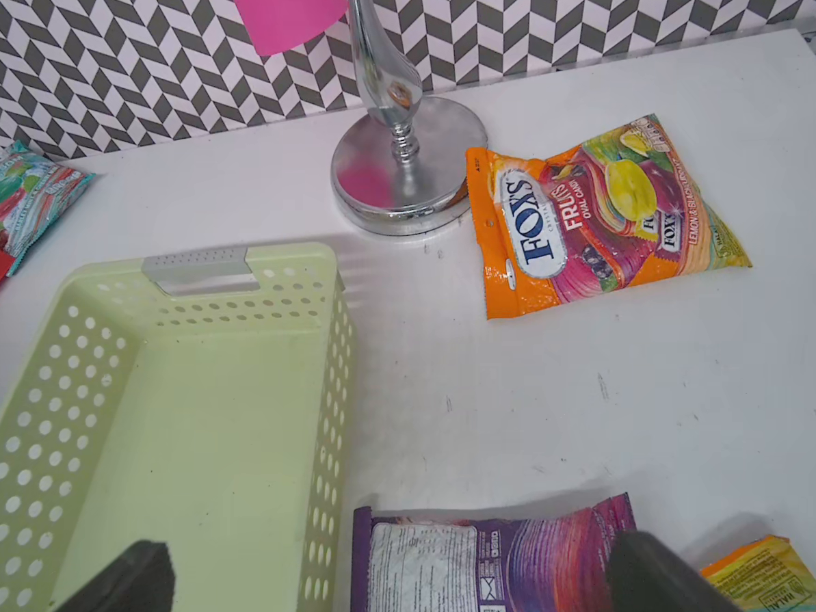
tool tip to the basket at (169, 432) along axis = 7.8 inches
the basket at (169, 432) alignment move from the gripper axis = 5.8 inches left, 6.0 inches down
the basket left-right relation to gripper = left
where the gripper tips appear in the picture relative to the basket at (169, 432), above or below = below
